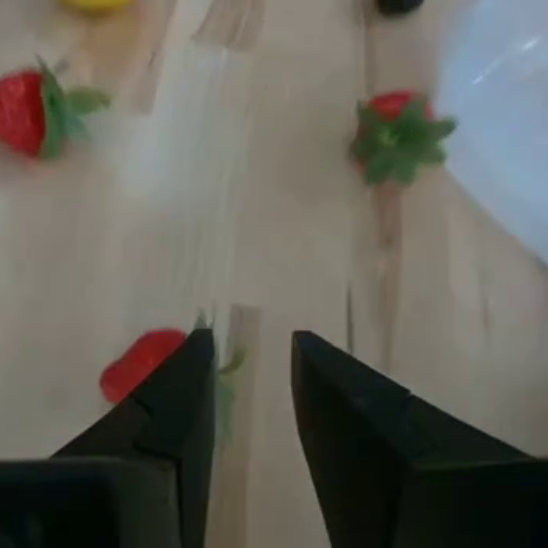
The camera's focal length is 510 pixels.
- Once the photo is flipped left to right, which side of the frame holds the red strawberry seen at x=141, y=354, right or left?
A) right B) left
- A
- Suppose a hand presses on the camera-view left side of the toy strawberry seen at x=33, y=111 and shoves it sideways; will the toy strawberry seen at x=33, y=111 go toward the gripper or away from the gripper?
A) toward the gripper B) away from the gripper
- A
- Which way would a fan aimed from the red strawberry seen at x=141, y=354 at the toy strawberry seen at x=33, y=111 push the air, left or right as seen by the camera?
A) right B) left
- B
